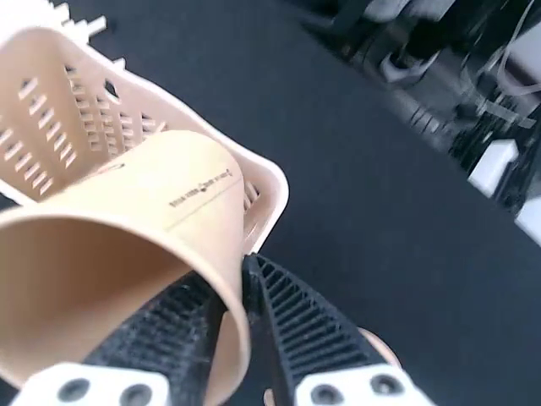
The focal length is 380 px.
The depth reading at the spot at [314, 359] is nine centimetres.
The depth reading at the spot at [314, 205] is thirty-six centimetres.
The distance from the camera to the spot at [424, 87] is one hundred forty-six centimetres.
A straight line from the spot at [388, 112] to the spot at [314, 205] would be fourteen centimetres long.
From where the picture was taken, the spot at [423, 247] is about thirty-eight centimetres away.
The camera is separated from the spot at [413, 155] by forty-one centimetres.
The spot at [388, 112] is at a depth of forty-one centimetres.
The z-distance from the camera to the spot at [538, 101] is one hundred fifty centimetres.
